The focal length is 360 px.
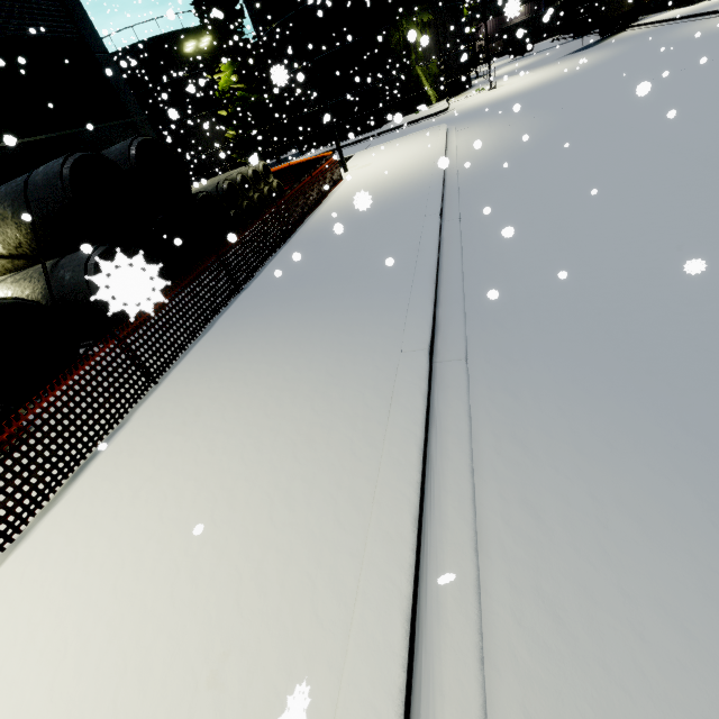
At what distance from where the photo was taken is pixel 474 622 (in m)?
2.25

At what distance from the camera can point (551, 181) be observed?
821 cm

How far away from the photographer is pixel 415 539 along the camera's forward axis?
258cm

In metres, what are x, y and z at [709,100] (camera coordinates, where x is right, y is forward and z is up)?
(8.95, 9.20, 6.62)

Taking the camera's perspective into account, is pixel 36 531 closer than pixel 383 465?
No

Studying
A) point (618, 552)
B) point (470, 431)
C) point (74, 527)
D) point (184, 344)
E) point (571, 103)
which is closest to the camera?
point (618, 552)

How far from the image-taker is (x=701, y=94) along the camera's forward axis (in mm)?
9789

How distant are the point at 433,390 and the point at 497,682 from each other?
2459 mm

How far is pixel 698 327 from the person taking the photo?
3.61m

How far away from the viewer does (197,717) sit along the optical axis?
2168mm

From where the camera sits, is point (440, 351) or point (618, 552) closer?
point (618, 552)

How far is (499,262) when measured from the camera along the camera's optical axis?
19.6 ft

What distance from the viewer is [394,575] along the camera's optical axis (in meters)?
2.40

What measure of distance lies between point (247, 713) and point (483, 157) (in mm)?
13970

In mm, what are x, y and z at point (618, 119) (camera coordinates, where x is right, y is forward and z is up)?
(7513, 10430, 6959)

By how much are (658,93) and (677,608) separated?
50.6 feet

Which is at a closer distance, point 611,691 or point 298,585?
point 611,691

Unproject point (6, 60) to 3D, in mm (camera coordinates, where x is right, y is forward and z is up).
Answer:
(-12193, 12406, 10332)

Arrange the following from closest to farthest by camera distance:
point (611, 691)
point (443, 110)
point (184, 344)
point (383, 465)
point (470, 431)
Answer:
point (611, 691), point (383, 465), point (470, 431), point (184, 344), point (443, 110)

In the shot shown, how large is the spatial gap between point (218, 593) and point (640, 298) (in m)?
5.25

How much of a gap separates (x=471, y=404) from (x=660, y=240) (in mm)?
3900

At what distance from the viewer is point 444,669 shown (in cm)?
213

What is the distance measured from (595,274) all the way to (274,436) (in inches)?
184
